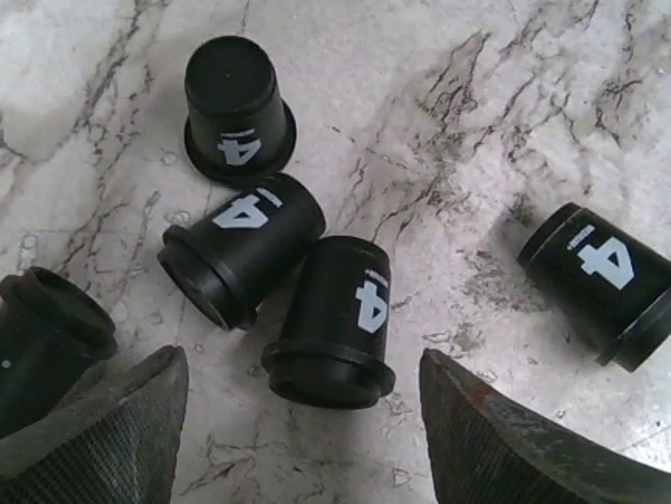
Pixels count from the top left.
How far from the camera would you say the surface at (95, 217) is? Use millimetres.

199mm

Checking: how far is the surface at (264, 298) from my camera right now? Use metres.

0.174m

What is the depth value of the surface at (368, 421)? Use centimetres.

17.9cm

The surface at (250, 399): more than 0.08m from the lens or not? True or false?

true

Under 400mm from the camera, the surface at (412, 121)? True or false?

true

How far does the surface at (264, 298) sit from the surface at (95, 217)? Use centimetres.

6.9cm

